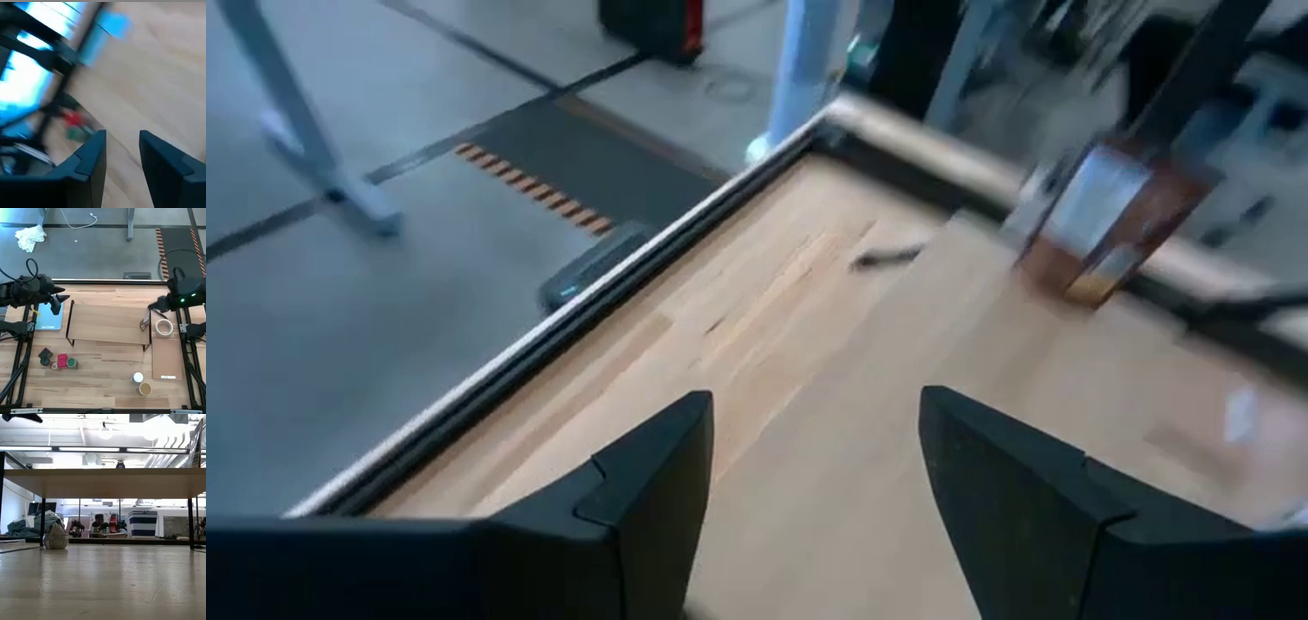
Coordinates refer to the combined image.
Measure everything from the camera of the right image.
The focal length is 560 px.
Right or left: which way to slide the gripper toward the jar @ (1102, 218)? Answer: Hmm, right.
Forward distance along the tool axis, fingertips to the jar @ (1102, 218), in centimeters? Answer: About 29 cm, forward only.
